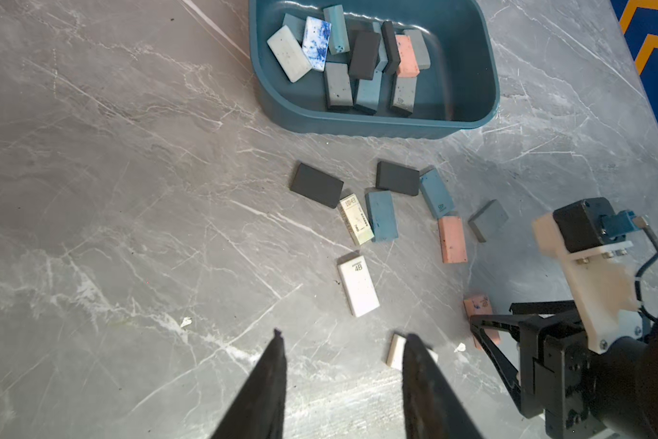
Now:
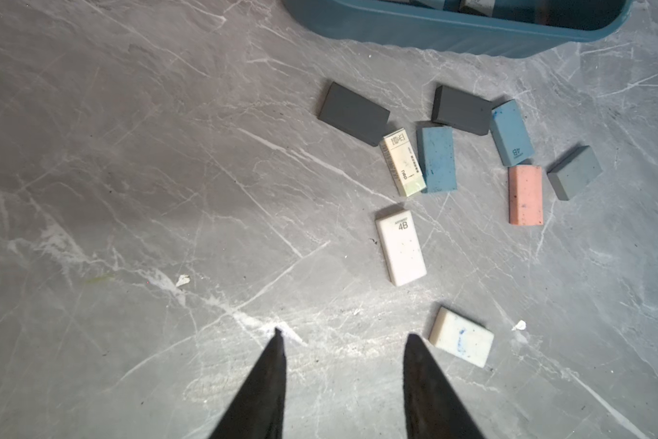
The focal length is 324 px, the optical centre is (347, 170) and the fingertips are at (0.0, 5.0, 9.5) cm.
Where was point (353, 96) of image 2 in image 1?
[316, 173]
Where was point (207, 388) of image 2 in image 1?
[203, 415]
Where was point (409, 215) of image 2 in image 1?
[362, 259]
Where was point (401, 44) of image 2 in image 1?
[349, 134]
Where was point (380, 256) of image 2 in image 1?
[342, 294]
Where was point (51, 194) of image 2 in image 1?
[87, 257]
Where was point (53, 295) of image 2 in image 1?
[82, 339]
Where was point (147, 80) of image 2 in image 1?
[164, 168]
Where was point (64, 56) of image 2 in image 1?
[104, 155]
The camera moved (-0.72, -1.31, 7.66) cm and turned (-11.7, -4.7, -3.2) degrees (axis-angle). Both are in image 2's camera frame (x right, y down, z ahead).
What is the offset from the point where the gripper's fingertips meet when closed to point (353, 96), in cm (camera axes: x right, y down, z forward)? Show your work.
Same point in image 1: (316, 173)
Lens distortion: small
Without the rotation = (316, 173) rotated by (11.7, 4.7, 3.2) degrees = (344, 105)
Disparity in x = 344 - 353 = -9 px, too small to triangulate
Estimated depth ≈ 21.7 cm
Right of the camera ≈ 0.4 cm
Down from the camera ≈ -4.6 cm
Offset = (right, down, depth) - fingertips = (0.4, -4.6, 21.7) - (0.0, 5.0, 9.5) = (0.4, -9.6, 12.2) cm
Between the fingers? no
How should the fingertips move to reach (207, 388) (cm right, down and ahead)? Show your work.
Same point in image 1: (203, 415)
Lens distortion: small
Without the rotation = (203, 415) rotated by (11.7, 4.7, 3.2) degrees = (238, 312)
Disparity in y = 312 - 388 = -76 px
Pixels from centre = 312 - 170 = 142 px
Depth = (focal length * move down - pixels from centre * move ahead) / disparity = (324 * (-1.31) - 142 * 7.66) / (-76) = (-424.44 - 1087.72) / (-76) = -1512.16 / (-76) = 19.9 cm
Right of the camera ≈ -8.6 cm
Down from the camera ≈ 12.6 cm
Offset = (right, down, depth) - fingertips = (-8.6, 12.6, 19.9) - (0.0, 5.0, 9.5) = (-8.6, 7.6, 10.4) cm
Between the fingers? no
